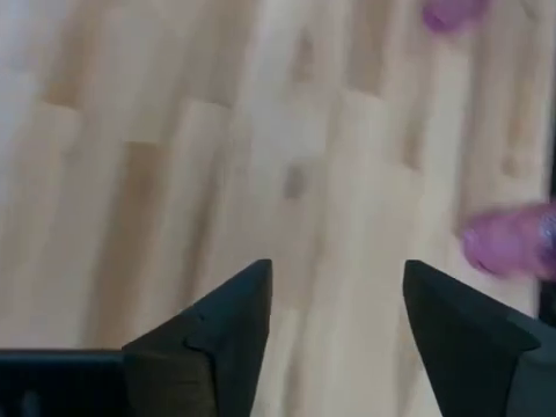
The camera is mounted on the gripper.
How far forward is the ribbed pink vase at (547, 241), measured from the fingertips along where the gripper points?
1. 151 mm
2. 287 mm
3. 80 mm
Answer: 1
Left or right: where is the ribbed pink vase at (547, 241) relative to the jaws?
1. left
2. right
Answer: 2
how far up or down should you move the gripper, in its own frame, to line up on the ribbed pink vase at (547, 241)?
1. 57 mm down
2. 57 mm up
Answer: 1
